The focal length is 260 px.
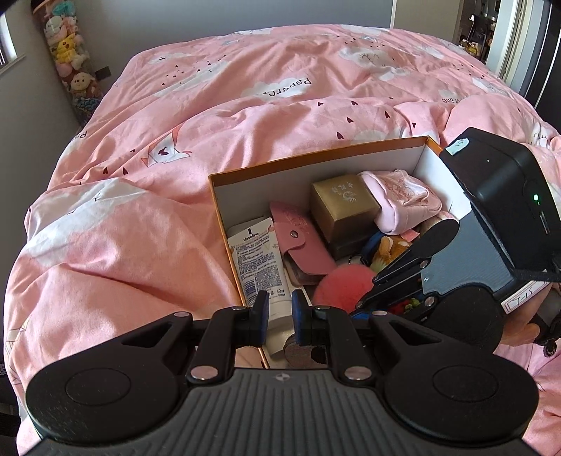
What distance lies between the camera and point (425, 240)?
0.604 ft

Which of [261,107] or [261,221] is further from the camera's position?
[261,107]

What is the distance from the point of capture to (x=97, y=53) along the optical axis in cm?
120.6

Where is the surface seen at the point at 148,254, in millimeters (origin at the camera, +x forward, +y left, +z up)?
(250, 140, -21)

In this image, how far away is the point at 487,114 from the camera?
34.2 cm

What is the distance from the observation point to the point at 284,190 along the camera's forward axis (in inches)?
11.70

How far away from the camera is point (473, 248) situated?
0.13 m

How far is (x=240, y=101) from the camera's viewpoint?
49.2cm

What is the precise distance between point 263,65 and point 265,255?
54.1cm

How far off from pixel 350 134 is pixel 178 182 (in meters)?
0.28

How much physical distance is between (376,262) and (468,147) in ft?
0.58

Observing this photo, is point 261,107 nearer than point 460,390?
No

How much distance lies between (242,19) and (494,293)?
2053 millimetres

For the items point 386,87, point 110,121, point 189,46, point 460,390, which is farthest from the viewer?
point 189,46

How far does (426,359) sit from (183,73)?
0.85 metres

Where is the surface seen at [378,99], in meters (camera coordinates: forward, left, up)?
(0.467, -0.201, 0.282)

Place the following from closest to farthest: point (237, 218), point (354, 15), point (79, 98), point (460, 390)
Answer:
1. point (460, 390)
2. point (237, 218)
3. point (79, 98)
4. point (354, 15)

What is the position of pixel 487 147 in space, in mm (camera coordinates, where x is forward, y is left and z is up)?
(94, -102, 43)

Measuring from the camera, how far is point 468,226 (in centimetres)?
14.5

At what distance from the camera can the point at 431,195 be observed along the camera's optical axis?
0.31 metres

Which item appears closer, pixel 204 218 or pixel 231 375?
pixel 231 375

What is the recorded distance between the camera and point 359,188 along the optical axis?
28.7 cm

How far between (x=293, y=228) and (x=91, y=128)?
1.813 ft
